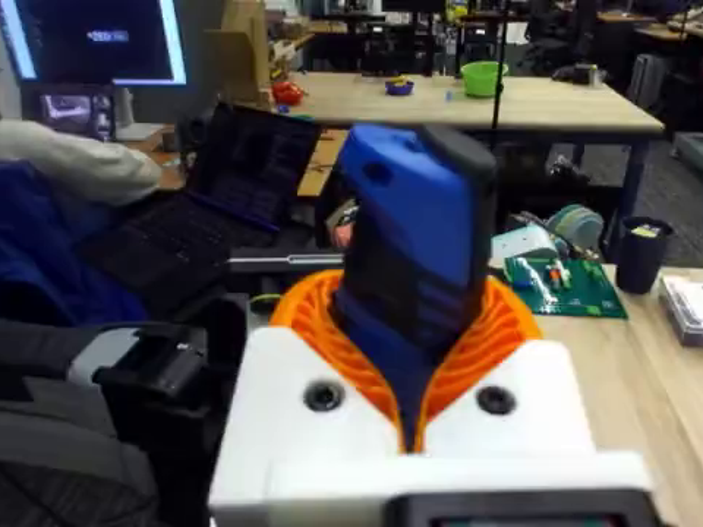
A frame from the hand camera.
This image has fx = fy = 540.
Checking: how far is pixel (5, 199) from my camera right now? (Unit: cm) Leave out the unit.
123.0
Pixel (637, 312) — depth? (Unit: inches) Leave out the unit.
29.8
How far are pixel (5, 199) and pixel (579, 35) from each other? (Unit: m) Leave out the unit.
5.198
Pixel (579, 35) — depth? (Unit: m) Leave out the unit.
4.983
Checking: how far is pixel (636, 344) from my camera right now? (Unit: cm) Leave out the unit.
69.3
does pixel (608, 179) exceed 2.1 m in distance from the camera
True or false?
true
